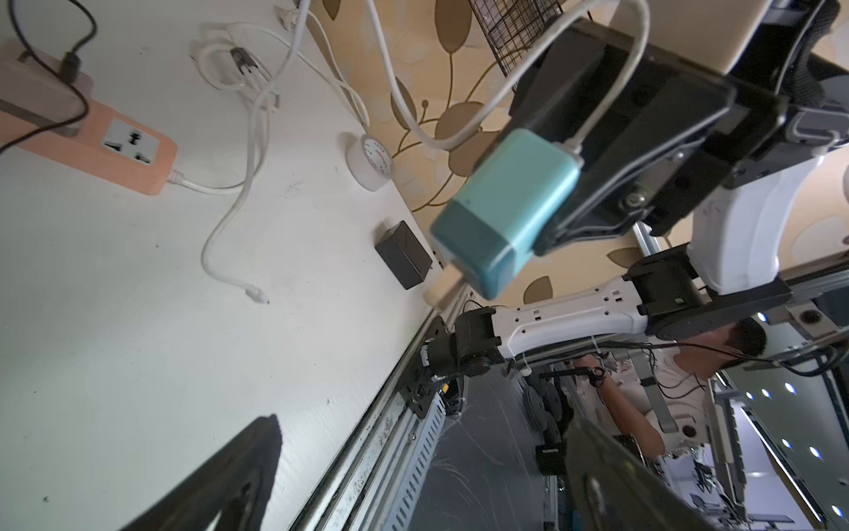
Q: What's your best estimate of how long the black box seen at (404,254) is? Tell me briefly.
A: It measures roughly 10.9 cm.
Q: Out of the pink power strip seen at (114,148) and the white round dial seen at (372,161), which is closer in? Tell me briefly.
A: Should be the pink power strip.
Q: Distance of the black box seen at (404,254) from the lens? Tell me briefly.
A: Close to 52.9 cm.
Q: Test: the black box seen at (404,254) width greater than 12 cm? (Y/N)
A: N
